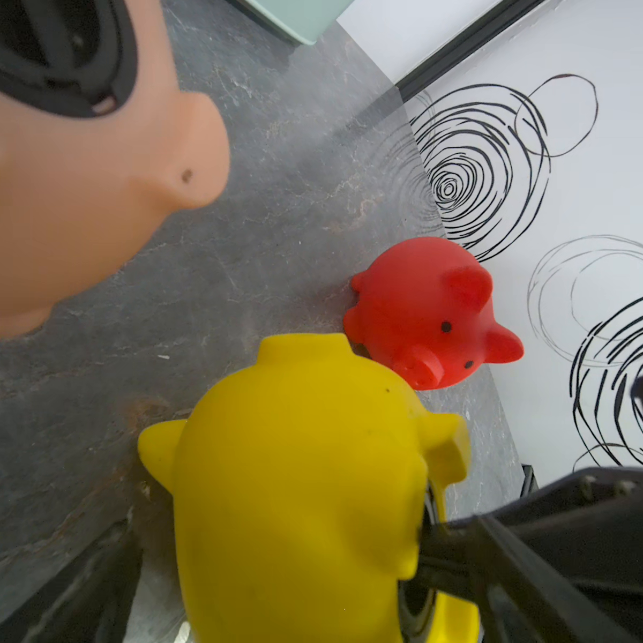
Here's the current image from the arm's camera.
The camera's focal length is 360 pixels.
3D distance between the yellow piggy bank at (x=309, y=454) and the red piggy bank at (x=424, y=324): 6.8 in.
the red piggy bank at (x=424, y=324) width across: 3.7 in.
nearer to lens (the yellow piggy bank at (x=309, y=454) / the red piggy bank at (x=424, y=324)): The yellow piggy bank.
